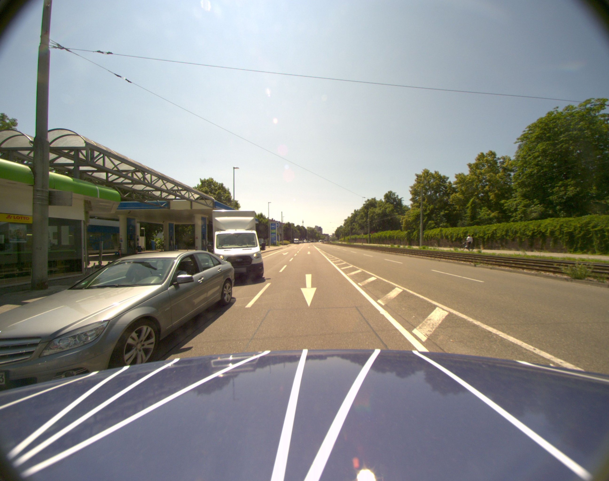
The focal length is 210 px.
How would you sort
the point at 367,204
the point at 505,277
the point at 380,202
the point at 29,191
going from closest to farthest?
1. the point at 29,191
2. the point at 505,277
3. the point at 380,202
4. the point at 367,204

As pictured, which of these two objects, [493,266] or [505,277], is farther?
[493,266]

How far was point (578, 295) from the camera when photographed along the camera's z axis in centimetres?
619

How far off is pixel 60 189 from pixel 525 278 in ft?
59.0

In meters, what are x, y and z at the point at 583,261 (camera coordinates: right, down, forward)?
(16.56, 1.10, 12.72)

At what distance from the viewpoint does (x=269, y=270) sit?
1261 centimetres

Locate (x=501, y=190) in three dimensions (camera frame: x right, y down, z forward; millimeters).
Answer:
(28508, -7549, 31058)

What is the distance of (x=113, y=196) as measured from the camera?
9.52 metres

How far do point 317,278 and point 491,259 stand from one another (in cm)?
1486

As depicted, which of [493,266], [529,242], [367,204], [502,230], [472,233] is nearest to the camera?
[493,266]

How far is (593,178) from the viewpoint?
18.4 m

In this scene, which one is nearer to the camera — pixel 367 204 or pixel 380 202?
pixel 380 202

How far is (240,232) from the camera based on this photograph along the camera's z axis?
10458mm

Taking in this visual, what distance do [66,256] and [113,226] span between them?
21233 mm

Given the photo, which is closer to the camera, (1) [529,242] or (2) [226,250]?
(2) [226,250]

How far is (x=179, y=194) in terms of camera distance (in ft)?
50.5

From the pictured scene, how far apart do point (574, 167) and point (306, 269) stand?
99.8ft

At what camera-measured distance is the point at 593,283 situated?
22.5 feet

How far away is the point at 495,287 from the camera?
23.7 ft

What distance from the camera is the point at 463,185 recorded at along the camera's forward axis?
3545 centimetres

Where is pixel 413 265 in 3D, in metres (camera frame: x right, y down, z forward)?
(6.65, 1.39, 13.15)

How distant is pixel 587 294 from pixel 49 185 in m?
17.2

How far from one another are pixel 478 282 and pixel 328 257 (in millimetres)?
11943
